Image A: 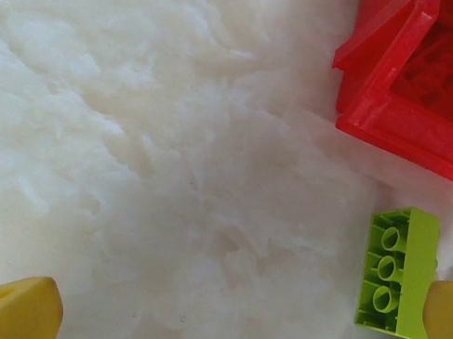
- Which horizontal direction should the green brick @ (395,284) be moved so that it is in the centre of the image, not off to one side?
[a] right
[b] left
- [b] left
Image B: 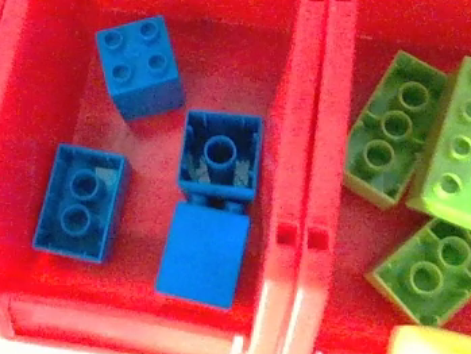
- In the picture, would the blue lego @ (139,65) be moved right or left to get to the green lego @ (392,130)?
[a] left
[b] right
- [b] right
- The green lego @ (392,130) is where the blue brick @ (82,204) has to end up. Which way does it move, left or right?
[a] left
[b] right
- [b] right
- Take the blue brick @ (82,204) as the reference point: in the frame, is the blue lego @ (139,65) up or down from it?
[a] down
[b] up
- [b] up
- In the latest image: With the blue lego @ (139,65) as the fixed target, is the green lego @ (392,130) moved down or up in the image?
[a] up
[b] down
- [a] up
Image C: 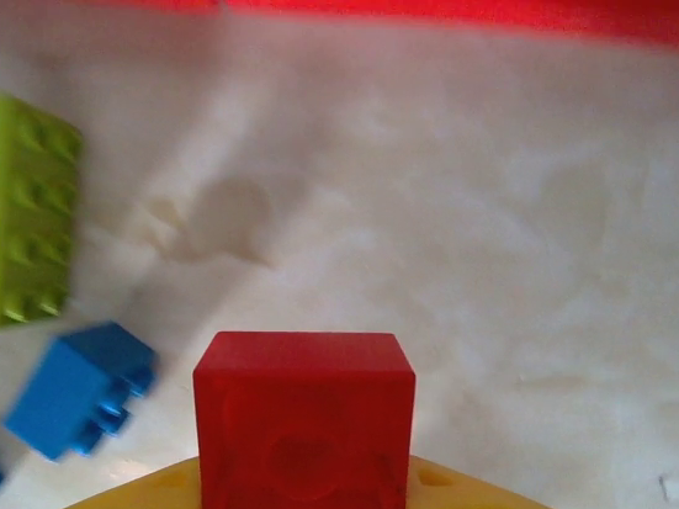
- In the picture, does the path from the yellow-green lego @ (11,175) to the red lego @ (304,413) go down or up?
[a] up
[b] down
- [b] down
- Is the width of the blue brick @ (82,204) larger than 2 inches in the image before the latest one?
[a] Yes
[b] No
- [b] No
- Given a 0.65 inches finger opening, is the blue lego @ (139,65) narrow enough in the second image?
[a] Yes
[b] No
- [b] No
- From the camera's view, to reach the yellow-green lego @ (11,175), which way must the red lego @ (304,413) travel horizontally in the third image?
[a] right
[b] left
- [b] left
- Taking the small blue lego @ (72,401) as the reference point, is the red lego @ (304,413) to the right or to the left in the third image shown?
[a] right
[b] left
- [a] right
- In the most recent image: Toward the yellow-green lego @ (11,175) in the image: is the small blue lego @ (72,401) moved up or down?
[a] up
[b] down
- [a] up
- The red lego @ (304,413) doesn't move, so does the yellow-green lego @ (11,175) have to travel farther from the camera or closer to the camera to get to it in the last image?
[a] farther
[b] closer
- [b] closer
